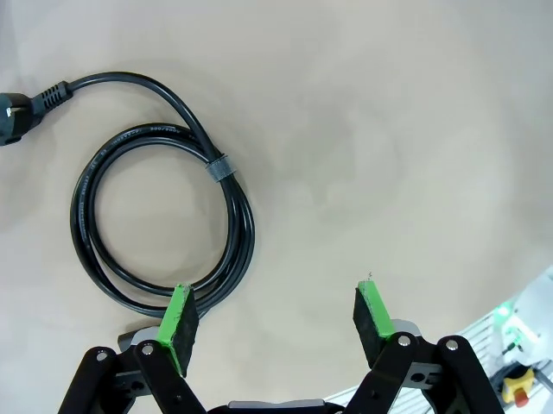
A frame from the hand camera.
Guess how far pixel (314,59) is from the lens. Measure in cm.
about 18.9 cm

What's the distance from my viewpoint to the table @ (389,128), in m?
about 0.208 m

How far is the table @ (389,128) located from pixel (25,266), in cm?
about 30.7 cm

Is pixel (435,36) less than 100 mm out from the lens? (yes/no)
no

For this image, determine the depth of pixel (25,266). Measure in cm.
about 19.8 cm

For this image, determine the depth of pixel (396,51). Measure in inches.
about 7.6 in

